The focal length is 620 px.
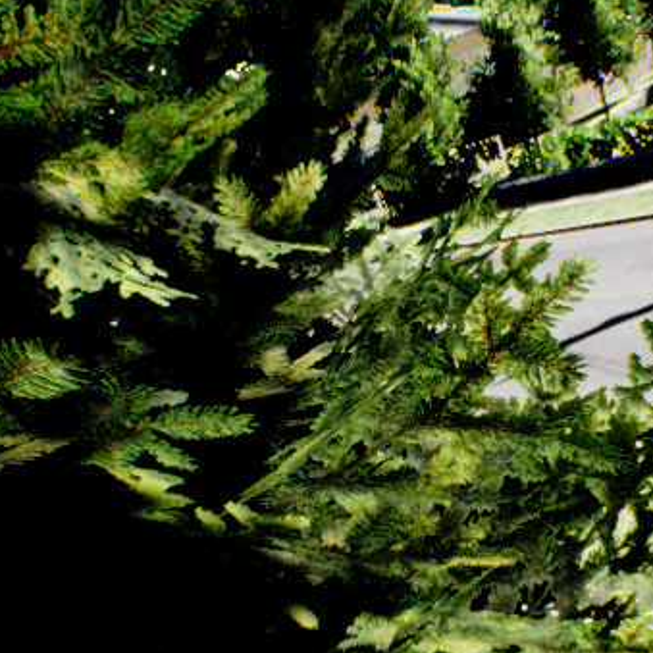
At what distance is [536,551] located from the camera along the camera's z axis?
2.17 meters

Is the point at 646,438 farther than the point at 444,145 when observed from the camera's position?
No

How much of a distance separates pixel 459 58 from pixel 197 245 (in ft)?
149

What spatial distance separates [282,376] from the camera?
2217mm

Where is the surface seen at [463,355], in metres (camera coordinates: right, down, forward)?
(0.56, 0.12, 2.43)

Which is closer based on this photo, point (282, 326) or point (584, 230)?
point (282, 326)

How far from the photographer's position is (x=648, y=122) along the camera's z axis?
55.3 ft

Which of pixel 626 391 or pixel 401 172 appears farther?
pixel 401 172

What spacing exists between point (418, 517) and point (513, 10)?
21408 mm

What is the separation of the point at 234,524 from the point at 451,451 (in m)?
1.09

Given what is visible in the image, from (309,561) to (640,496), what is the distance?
1270 mm

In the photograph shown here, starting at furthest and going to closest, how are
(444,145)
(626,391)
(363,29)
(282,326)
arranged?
(444,145) → (626,391) → (282,326) → (363,29)

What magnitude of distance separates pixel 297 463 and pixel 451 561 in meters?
0.63

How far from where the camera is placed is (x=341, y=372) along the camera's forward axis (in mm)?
2566

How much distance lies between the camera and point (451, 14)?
4455 centimetres

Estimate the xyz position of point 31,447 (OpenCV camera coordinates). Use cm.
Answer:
(-48, 21, 111)

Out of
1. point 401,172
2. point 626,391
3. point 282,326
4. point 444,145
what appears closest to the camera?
point 282,326

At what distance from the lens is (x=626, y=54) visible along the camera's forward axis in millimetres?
23088

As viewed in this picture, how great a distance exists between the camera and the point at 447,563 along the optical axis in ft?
6.50

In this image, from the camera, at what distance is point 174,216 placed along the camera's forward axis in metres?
1.58

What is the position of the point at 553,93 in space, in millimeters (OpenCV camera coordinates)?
(7665, -7679, 20399)

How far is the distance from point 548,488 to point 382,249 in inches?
84.4

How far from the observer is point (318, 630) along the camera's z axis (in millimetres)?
2286
